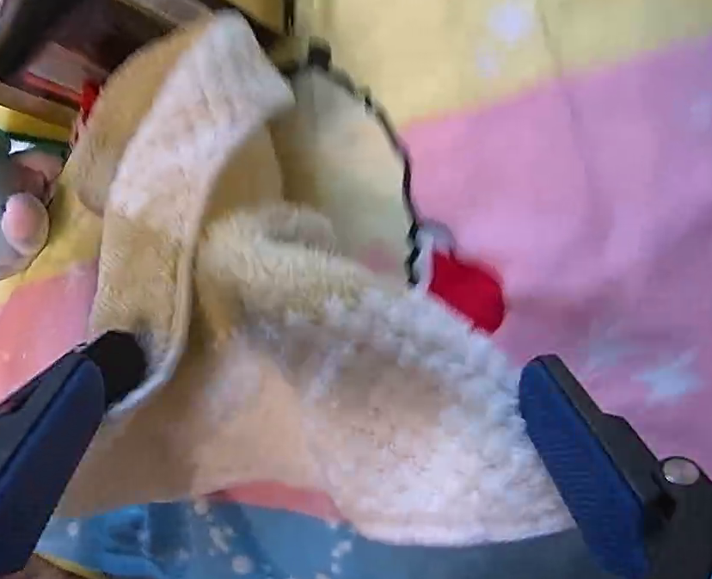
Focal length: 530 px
Give the depth of the towel seen at x=314, y=323 relative to the camera. (Unit: inches) Just the number. -> 4.9
How far is it from the spot at x=568, y=388 over to the towel seen at x=314, y=323 (inches)? Just the number. -> 2.3
How much distance separates the camera from the spot at x=119, y=50 (inches)? Just the number. -> 7.4
Identify the one closer to the camera: the spot at x=21, y=158 or the spot at x=543, y=522. -> spot at x=543, y=522
